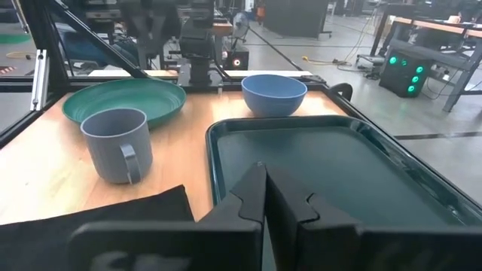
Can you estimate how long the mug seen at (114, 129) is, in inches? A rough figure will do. About 5 inches
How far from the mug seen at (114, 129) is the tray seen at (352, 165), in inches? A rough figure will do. About 16 inches
